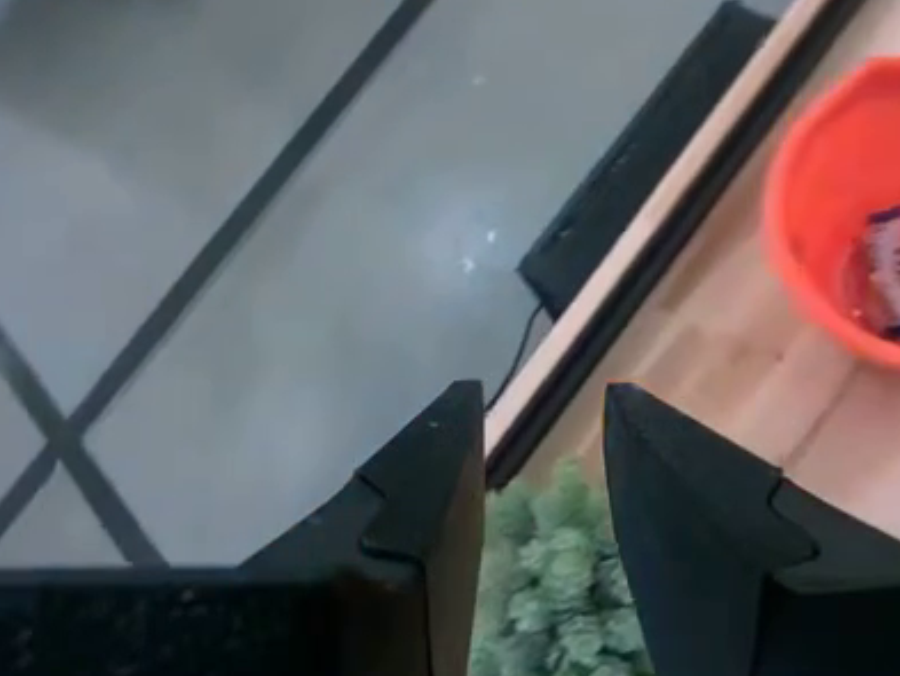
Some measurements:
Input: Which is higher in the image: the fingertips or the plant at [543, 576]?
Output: The fingertips.
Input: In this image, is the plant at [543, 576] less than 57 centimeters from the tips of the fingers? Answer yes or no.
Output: Yes.
